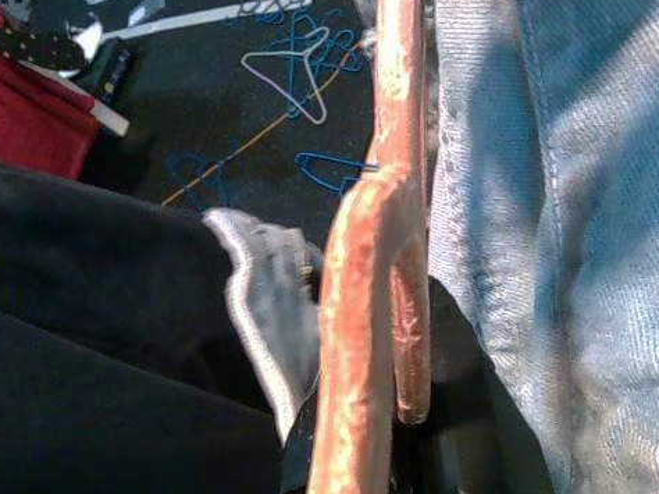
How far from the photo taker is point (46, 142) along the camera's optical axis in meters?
1.115

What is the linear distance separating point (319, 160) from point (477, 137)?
0.980 meters

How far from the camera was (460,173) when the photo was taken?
14.3 cm

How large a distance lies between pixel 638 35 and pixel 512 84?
30 millimetres

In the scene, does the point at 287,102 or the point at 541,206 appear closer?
the point at 541,206

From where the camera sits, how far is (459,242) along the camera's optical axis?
0.145 m

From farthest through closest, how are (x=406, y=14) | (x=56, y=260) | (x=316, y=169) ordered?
1. (x=316, y=169)
2. (x=56, y=260)
3. (x=406, y=14)

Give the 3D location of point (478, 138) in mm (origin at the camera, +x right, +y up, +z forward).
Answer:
(37, 27, 138)

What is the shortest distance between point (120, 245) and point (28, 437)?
0.389 feet

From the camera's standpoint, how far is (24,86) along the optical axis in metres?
1.083

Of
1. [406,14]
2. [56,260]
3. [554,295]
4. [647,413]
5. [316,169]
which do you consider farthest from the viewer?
[316,169]

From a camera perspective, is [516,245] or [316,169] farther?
[316,169]

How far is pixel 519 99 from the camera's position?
13.2cm

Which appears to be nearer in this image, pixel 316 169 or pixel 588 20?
pixel 588 20

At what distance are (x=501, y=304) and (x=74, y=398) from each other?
0.181 m

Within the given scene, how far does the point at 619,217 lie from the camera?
0.353 feet

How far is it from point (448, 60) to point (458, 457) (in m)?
0.105

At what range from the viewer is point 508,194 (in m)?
0.138

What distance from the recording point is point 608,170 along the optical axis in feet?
0.364

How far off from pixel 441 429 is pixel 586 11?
3.54 inches

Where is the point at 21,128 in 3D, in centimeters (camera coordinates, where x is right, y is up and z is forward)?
(-60.2, 23.1, 108.7)

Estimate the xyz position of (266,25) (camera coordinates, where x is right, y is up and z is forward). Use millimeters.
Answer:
(-154, 537, 1358)

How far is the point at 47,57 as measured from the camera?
1.063m
